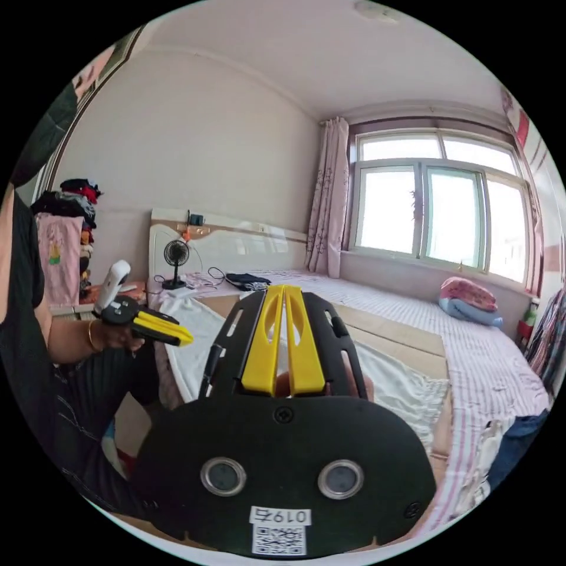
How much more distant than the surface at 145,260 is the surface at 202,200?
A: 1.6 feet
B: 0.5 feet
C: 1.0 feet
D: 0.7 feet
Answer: C
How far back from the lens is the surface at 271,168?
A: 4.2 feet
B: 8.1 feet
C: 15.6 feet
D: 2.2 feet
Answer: B
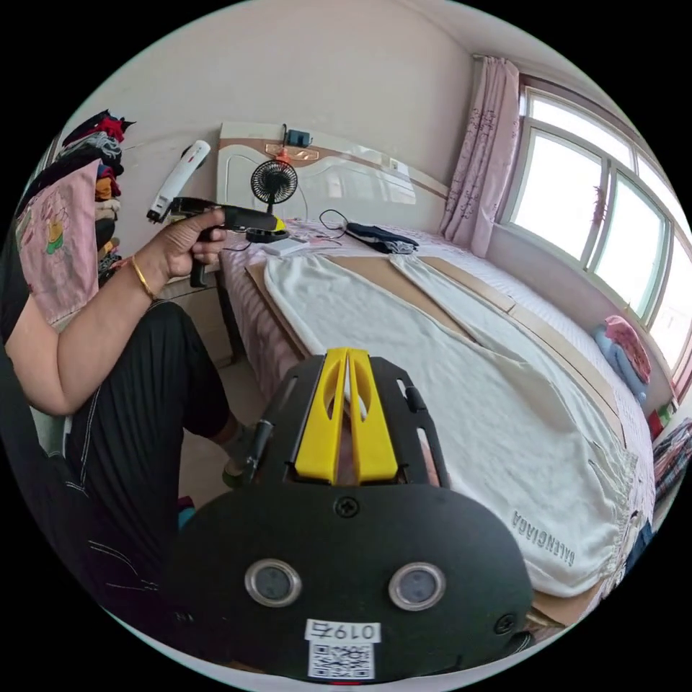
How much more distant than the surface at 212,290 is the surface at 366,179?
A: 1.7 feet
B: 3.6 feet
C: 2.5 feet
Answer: A
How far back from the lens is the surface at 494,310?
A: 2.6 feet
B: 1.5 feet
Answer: A
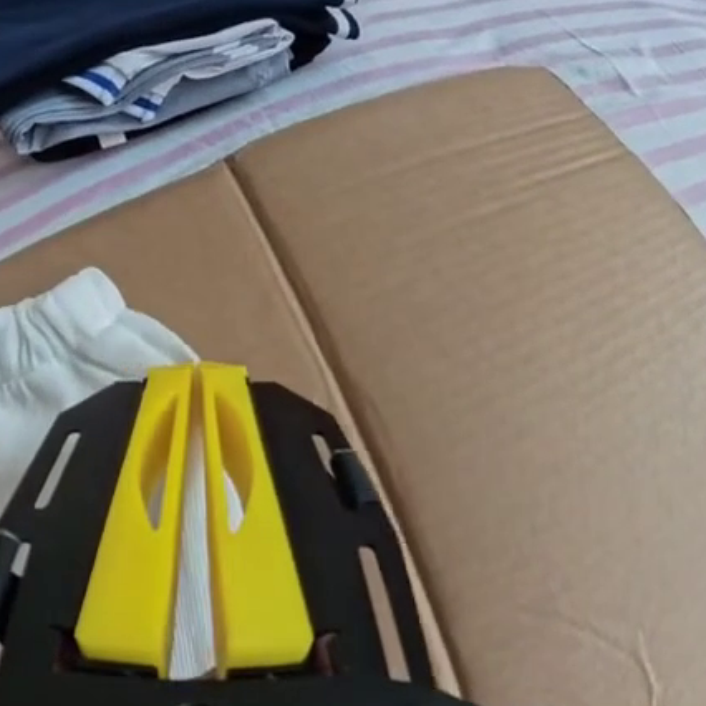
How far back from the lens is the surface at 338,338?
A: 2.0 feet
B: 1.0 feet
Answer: B
